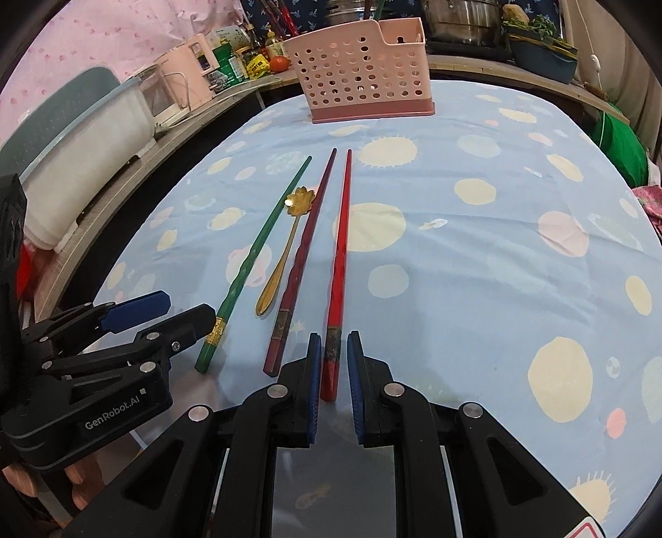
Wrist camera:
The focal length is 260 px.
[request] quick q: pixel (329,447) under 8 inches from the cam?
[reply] Yes.
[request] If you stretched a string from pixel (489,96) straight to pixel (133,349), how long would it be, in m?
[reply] 0.549 metres.
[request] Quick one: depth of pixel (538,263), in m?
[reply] 0.124 metres.
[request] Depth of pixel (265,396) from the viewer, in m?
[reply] 0.074 metres.
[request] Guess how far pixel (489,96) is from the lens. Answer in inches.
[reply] 11.8 inches.
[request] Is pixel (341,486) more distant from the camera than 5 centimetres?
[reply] Yes.
